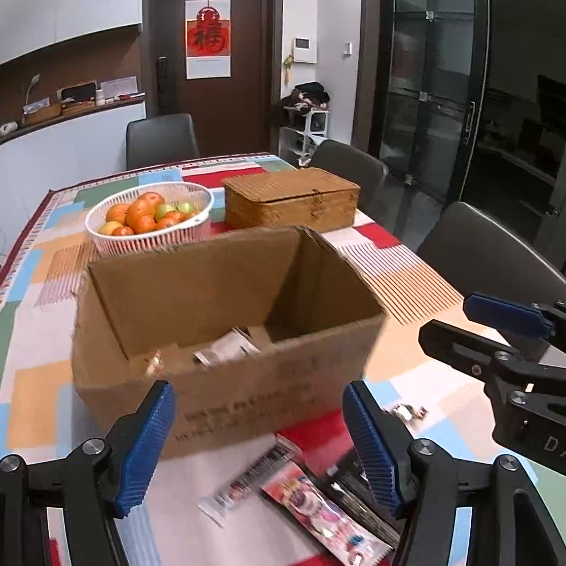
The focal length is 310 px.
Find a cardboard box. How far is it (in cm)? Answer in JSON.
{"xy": [311, 316], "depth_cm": 35.3}
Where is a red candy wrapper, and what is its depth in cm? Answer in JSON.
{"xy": [348, 541], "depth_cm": 19.4}
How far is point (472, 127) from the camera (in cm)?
96.7
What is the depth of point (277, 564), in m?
0.198
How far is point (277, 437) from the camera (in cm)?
29.1
